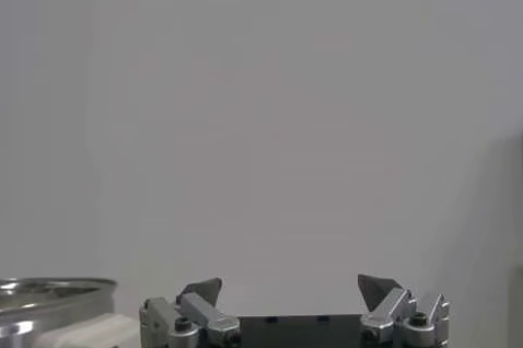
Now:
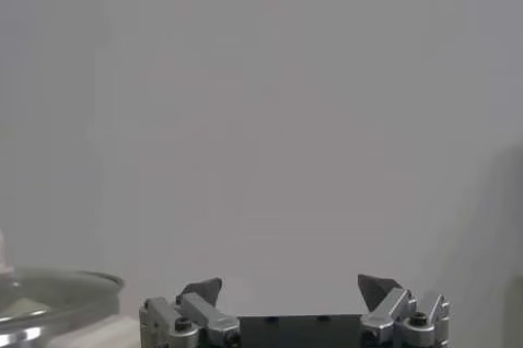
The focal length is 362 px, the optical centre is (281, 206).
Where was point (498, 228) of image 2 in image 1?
[495, 218]
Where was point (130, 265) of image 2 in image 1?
[129, 273]
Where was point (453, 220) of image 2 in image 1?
[450, 213]
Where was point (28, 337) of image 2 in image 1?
[20, 331]
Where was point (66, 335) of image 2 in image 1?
[58, 330]
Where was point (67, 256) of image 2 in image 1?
[66, 267]
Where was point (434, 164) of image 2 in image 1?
[428, 158]
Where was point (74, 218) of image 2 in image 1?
[72, 229]
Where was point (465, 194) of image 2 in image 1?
[460, 186]
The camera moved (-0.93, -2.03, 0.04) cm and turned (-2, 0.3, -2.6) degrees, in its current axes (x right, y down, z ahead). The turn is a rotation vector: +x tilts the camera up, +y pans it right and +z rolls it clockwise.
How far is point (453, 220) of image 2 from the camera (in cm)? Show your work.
Match in image 1: (450, 213)
Lens distortion: small
With the camera's turn undone = (450, 213) rotated by (2, -0.3, 2.6) degrees = (447, 208)
Parallax in y = 208 - 220 = -12 px
Pixels from centre = 208 - 206 = 2 px
Depth = (focal length · move down - pixels from centre · move ahead) / parallax = (362 · (-2.03) - 2 · 0.04) / (-12) = (-734.86 - 0.08) / (-12) = -734.94 / (-12) = 61.2 cm
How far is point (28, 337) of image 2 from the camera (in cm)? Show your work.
Match in image 1: (20, 331)
Lens distortion: small
With the camera's turn undone = (20, 331) rotated by (2, -0.3, 2.6) degrees = (15, 306)
Parallax in y = 306 - 337 = -31 px
Pixels from centre = 306 - 206 = 100 px
Depth = (focal length · move down - pixels from centre · move ahead) / parallax = (362 · (-2.03) - 100 · 0.04) / (-31) = (-734.86 - 4) / (-31) = -738.86 / (-31) = 23.8 cm
